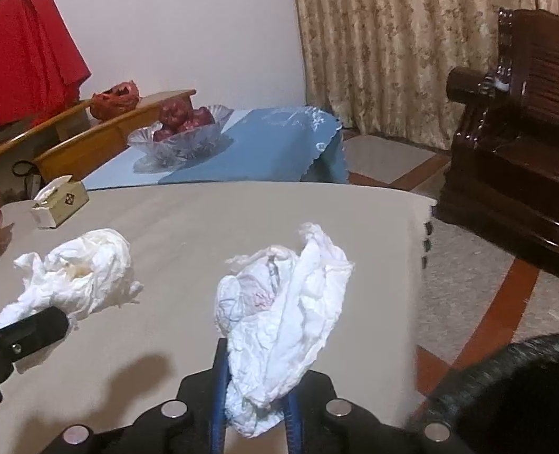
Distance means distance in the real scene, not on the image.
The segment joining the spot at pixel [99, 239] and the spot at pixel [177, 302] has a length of 18.8 cm.
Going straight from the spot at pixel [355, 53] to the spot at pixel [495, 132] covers 127.1 cm.
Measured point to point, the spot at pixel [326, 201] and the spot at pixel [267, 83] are 203.0 cm apart.
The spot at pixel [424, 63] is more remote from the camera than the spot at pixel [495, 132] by 61.7 cm.
